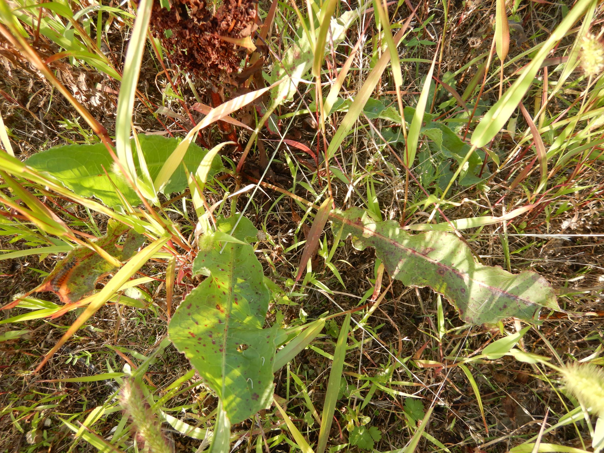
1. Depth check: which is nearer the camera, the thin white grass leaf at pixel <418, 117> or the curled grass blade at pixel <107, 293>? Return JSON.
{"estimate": "curled grass blade"}
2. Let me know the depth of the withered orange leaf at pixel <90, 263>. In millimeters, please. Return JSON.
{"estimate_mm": 322}
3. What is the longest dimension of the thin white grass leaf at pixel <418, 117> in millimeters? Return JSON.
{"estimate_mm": 88}
